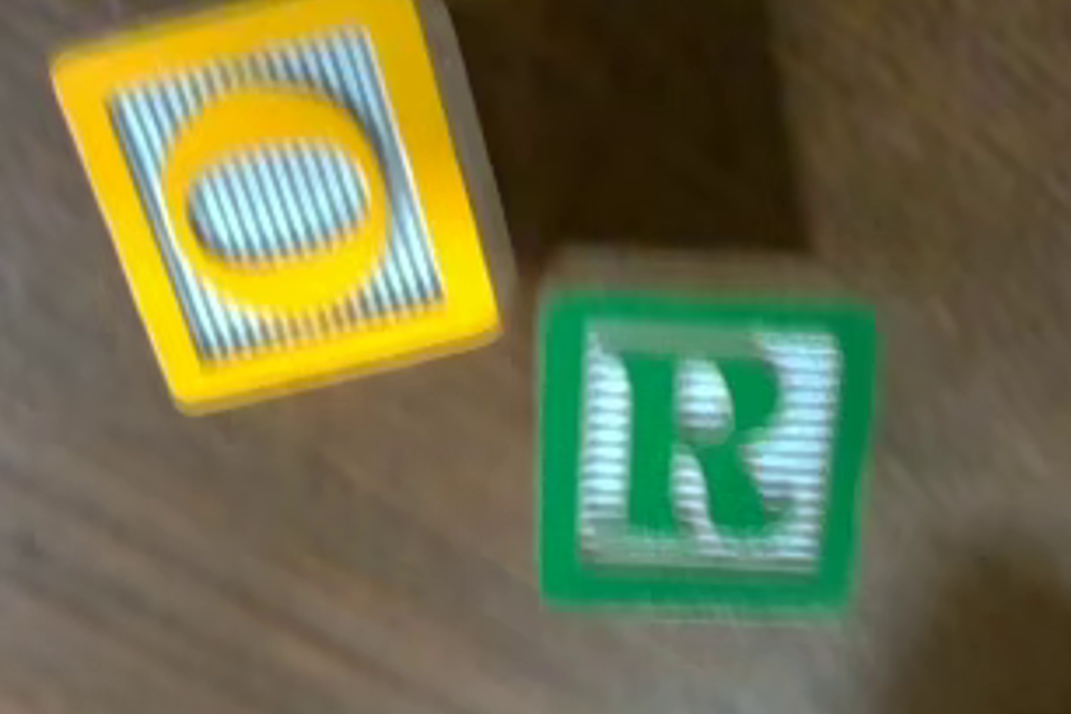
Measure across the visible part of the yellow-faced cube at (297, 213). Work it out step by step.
Physical size ≈ 3.1 cm
Edge pixels: (238, 3), (344, 377)
Size in pixels = sqrt((344 - 238)^2 + (377 - 3)^2) = 389 px
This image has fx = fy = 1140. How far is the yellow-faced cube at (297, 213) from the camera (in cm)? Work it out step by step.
Depth = focal length * physical size / size in pixels = 1140 * 3.1 / 389 = 9.1 cm
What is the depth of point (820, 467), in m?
0.106
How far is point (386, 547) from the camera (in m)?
0.139
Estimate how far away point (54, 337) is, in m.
0.129
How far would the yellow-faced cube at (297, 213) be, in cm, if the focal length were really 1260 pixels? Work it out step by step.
Depth = focal length * physical size / size in pixels = 1260 * 3.1 / 389 = 10.0 cm
